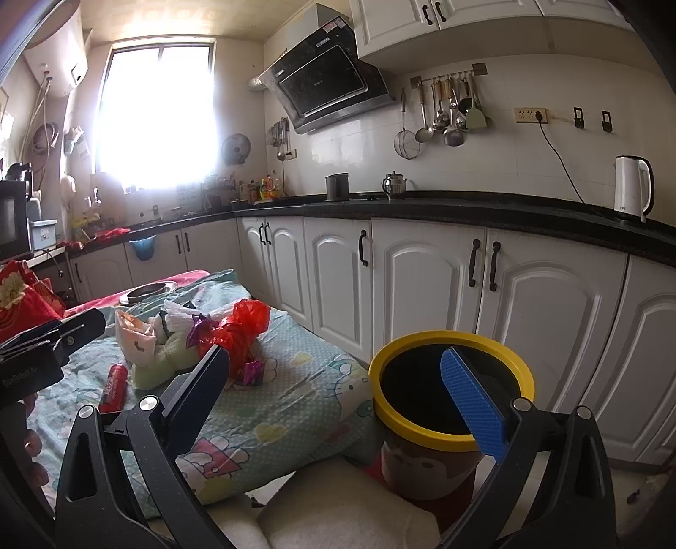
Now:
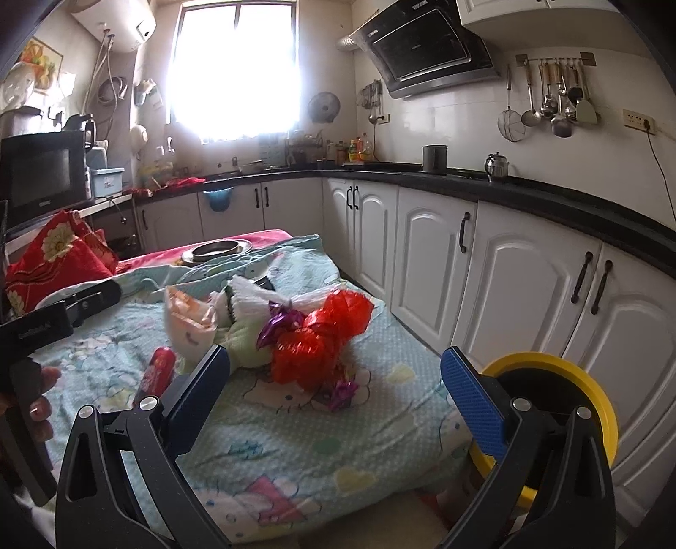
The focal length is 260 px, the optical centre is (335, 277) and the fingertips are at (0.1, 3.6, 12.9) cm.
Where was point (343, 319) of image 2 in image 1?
[247, 321]
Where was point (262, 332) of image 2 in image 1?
[189, 335]
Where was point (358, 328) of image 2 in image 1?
[261, 327]
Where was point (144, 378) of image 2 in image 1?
[105, 389]
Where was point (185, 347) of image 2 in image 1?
[135, 355]
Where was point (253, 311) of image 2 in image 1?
[181, 323]
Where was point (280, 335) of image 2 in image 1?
[201, 334]
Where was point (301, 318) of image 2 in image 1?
[216, 324]
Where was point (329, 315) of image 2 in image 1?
[236, 318]
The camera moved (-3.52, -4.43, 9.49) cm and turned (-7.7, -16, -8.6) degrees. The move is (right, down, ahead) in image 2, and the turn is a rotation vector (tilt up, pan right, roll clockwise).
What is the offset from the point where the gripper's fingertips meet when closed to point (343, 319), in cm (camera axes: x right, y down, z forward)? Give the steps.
Match in image 1: (247, 321)
Lens distortion: small
With the camera's turn undone = (247, 321) rotated by (7.7, 16, 8.6) degrees = (320, 277)
Shift in y = 277 - 319 = -42 px
Pixels from centre = 277 - 277 = 0 px
Depth = (focal length * move down - pixels from centre * move ahead) / shift = (260 * (-4.43) - 0 * 9.49) / (-42) = (-1151.8 - 0) / (-42) = -1151.8 / (-42) = 27.4 cm
Right of the camera = (x - centre x) * depth / focal length = (343 - 335) * 27.4 / 260 = 0.8 cm
Down from the camera = (y - centre y) * depth / focal length = (319 - 277) * 27.4 / 260 = 4.4 cm
Offset = (right, down, depth) - fingertips = (0.8, 4.4, 27.4) - (0.1, 3.6, 12.9) = (0.7, 0.8, 14.5) cm
Would the fingertips close on that exact spot? no
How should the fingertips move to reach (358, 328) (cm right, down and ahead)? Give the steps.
Match in image 1: (261, 327)
Lens distortion: small
With the camera's turn undone = (261, 327) rotated by (7.7, 16, 8.6) degrees = (332, 284)
Shift in y = 284 - 328 = -44 px
Pixels from centre = 284 - 277 = 7 px
Depth = (focal length * move down - pixels from centre * move ahead) / shift = (260 * (-4.43) - 7 * 9.49) / (-44) = (-1151.8 - 66.43) / (-44) = -1218.23 / (-44) = 27.7 cm
Right of the camera = (x - centre x) * depth / focal length = (358 - 335) * 27.7 / 260 = 2.5 cm
Down from the camera = (y - centre y) * depth / focal length = (328 - 277) * 27.7 / 260 = 5.4 cm
Offset = (right, down, depth) - fingertips = (2.5, 5.4, 27.7) - (0.1, 3.6, 12.9) = (2.4, 1.8, 14.8) cm
Would the fingertips close on that exact spot? no
